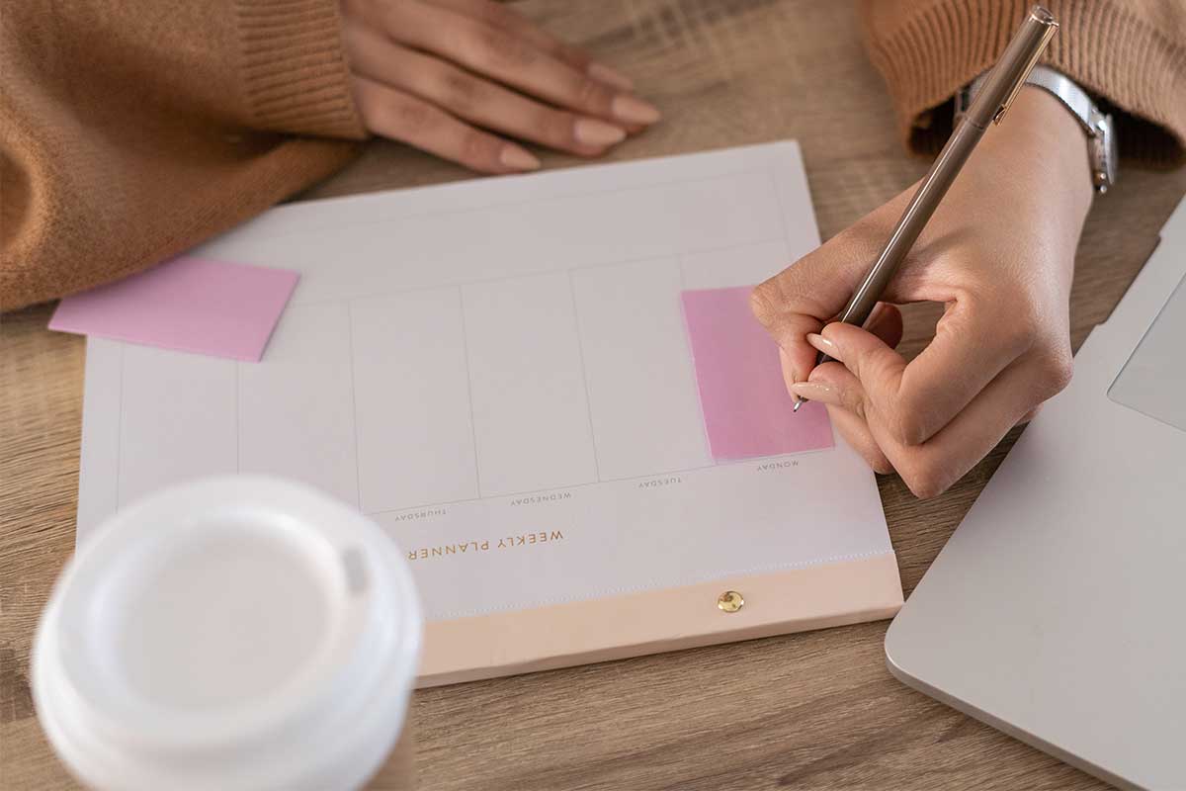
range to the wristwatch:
577 mm
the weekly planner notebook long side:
277 mm
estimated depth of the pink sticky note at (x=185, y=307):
584 mm
